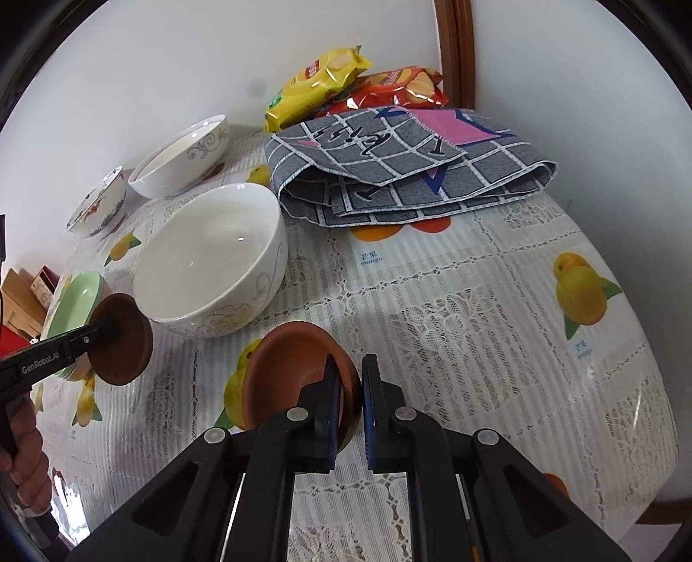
Operator: Work out how far point column 526, row 346 is from the camera's viewpoint. Measure in cm. Round it. Write numbers in words.
Robot: Fourteen centimetres
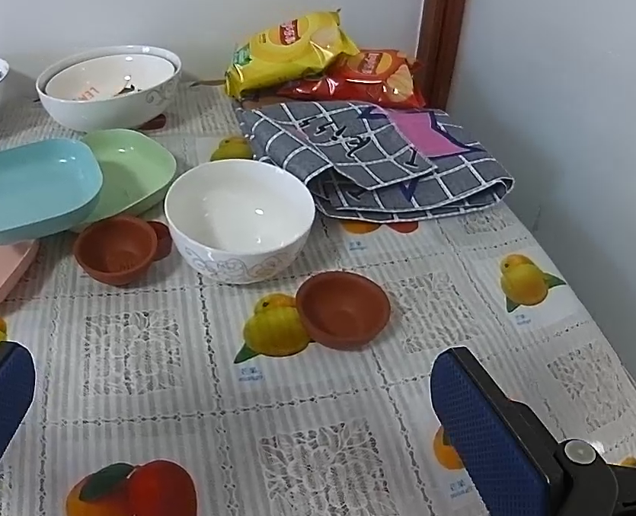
Operator: Work out how far point column 288, row 144 is from the camera's viewpoint. Measure in cm. Round it. Write numbers in words.
Robot: Forty-four centimetres
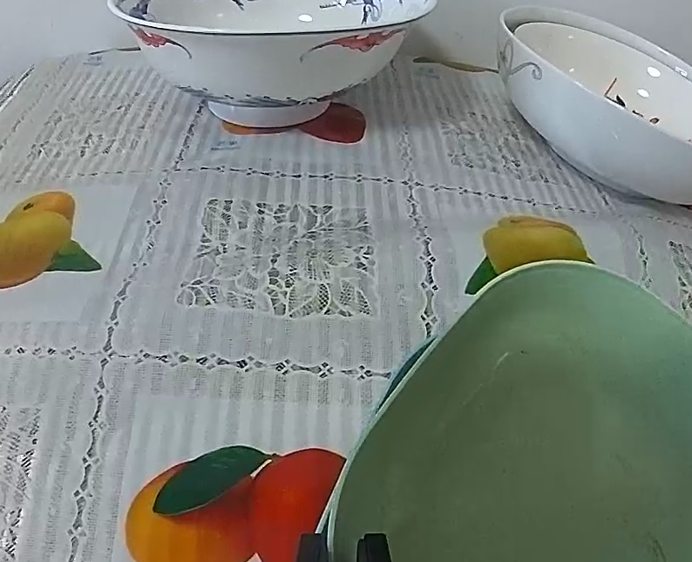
Operator: Work out how far point column 449, row 316 is from the camera's viewpoint. Measure in cm. Round it. Write numbers in words.
Robot: Twenty-one centimetres
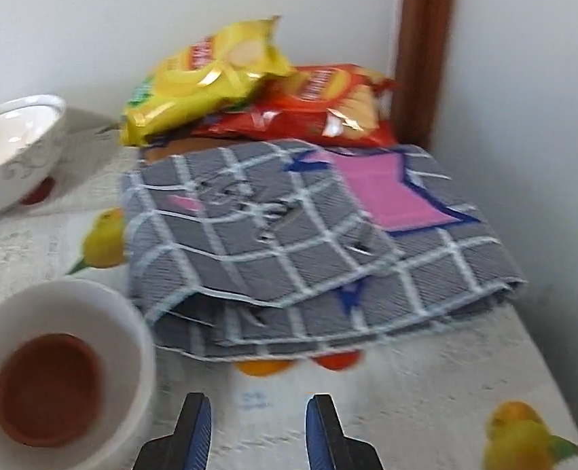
Operator: Work out how far point column 504, row 360 is from the camera's viewpoint. Measure in cm. Round it. Write numbers in words.
Robot: Twenty-five centimetres
